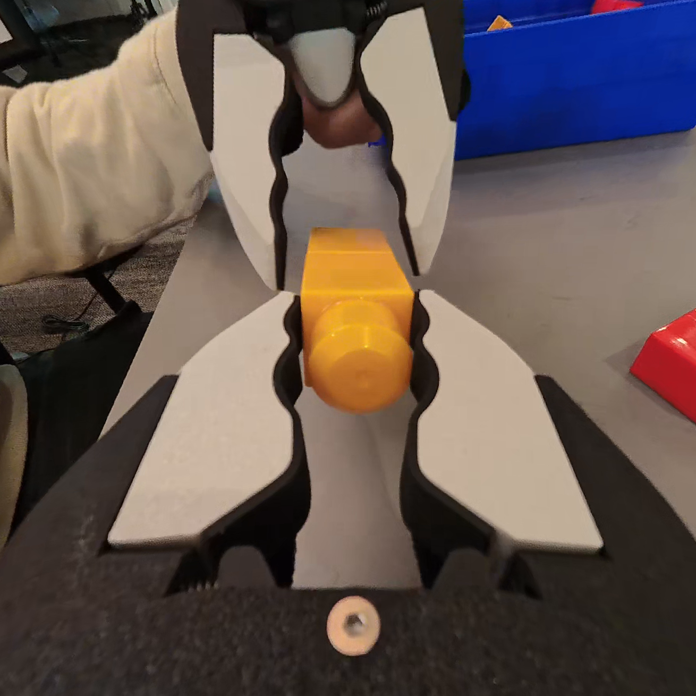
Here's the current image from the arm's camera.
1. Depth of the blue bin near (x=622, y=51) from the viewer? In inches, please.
Approx. 11.9in.
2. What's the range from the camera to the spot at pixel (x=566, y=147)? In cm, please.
Approx. 36.9cm.
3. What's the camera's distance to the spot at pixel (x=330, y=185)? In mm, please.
Approx. 389mm.
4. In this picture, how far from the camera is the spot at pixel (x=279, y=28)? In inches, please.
Approx. 5.9in.
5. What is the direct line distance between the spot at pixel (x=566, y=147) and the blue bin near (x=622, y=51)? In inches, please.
Approx. 3.1in.
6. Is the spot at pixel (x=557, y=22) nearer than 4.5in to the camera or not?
Nope.
